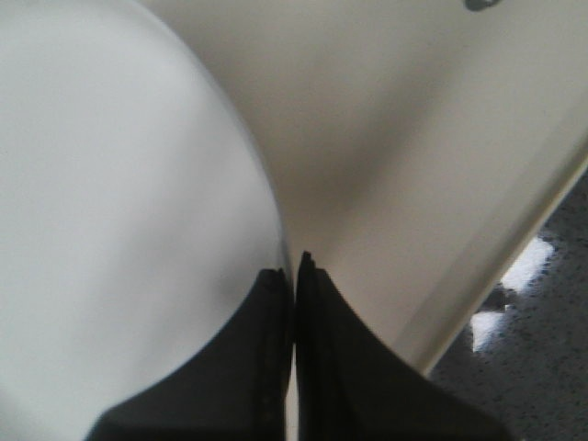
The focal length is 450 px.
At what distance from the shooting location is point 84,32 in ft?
0.491

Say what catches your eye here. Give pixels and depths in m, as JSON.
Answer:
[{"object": "plate", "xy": [120, 203], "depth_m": 0.158}, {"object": "cream rabbit tray", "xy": [413, 138], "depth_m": 0.223}]

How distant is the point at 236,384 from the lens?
6.7 cm

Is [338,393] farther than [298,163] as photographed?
No

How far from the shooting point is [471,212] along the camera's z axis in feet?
0.700

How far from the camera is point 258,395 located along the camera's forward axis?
0.064 meters

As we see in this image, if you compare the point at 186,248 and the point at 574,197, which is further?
the point at 574,197

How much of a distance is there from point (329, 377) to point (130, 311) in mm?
110

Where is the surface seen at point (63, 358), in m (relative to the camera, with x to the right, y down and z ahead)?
(-0.087, 0.060, 0.172)

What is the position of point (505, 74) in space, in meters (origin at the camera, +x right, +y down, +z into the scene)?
(0.100, -0.059, 0.215)

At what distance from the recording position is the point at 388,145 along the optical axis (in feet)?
0.739

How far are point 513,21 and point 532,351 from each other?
15.3 cm

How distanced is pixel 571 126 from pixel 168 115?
176mm

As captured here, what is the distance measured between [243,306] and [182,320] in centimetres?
6.8

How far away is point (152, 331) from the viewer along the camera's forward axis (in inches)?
6.34

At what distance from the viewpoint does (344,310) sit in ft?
0.315

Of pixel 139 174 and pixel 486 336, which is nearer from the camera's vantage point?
pixel 139 174

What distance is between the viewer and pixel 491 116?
215 millimetres
